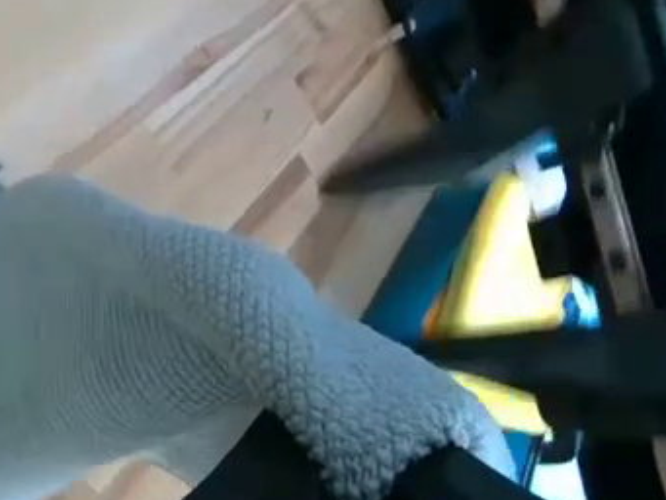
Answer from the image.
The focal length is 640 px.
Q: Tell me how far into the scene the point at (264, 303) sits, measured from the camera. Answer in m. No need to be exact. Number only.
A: 0.09
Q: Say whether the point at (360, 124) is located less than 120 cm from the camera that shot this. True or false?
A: true
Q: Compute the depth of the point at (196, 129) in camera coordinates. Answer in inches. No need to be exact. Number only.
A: 16
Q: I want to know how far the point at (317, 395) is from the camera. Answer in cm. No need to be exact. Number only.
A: 8
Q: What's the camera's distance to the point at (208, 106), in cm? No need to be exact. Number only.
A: 41
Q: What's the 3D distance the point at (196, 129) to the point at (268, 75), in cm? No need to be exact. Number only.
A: 9
